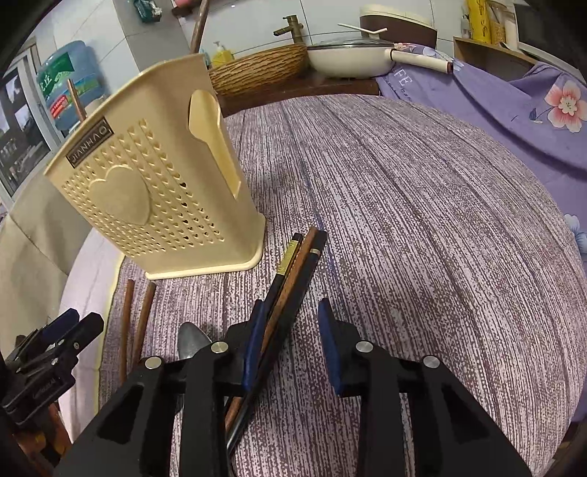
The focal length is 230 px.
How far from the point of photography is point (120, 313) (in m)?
0.18

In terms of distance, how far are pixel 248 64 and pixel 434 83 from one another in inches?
21.08

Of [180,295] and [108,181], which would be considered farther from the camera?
[180,295]

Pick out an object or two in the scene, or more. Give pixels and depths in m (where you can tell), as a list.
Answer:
- cream perforated utensil holder [146, 176]: 0.104 m
- purple floral cover [514, 102]
- white pan [349, 59]: 0.447 m
- metal spoon [191, 339]: 0.128 m

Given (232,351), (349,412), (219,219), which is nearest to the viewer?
(232,351)

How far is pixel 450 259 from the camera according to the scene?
0.14 meters

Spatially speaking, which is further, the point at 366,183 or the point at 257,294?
the point at 366,183

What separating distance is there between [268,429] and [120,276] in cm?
23.9

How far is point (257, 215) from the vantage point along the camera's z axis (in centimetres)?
19.8

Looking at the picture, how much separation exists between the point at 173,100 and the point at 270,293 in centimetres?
13.2

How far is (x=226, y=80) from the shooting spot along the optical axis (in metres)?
0.56

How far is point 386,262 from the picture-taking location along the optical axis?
0.15 meters

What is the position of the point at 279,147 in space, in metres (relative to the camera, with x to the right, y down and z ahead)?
(-0.020, -0.141, 0.296)

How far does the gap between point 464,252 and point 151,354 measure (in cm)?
26.5

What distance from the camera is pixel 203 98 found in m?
0.11

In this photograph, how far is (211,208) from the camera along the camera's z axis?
0.13m

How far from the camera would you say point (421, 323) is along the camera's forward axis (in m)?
0.12

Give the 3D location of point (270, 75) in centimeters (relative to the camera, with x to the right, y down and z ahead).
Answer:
(-7.0, -53.9, 55.4)
